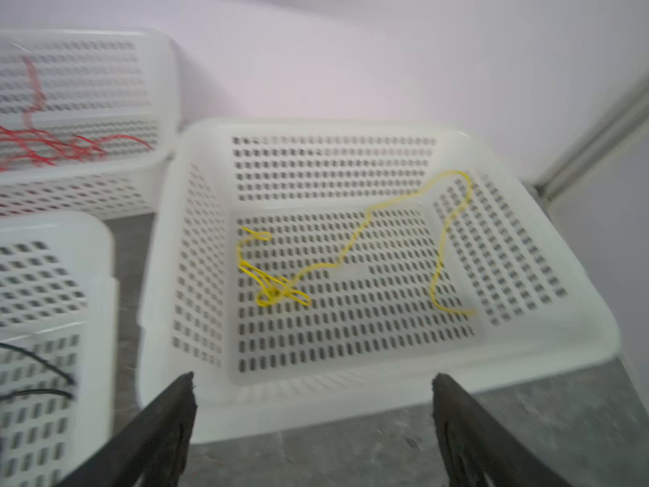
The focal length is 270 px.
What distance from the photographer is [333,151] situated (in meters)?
0.320

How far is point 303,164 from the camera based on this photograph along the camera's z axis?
322mm

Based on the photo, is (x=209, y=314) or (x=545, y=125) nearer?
(x=209, y=314)

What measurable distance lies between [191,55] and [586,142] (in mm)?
612

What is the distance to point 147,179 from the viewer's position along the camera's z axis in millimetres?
260

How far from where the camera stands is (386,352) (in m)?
0.282

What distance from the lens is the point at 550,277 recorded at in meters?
0.262

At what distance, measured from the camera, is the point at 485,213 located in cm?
31.8

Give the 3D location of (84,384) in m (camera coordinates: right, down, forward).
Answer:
(-0.129, 0.070, 0.143)

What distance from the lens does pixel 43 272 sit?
0.677 feet

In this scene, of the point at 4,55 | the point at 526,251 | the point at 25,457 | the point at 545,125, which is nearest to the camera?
the point at 25,457

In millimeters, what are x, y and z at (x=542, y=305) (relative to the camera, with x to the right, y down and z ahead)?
(202, 53, 265)

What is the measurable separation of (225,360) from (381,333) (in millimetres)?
156

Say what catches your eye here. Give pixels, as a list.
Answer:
- yellow cable (340, 260)

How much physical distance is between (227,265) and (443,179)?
0.291m

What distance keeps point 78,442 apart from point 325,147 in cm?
29.5

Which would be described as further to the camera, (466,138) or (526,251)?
(466,138)

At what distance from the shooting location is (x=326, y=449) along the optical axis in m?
0.237
